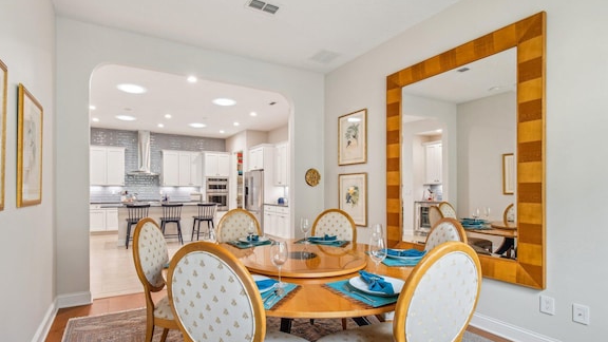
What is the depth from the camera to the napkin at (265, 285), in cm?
149.3
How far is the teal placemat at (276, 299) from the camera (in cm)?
138.2
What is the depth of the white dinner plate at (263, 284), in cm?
160.4
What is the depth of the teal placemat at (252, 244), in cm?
247.3
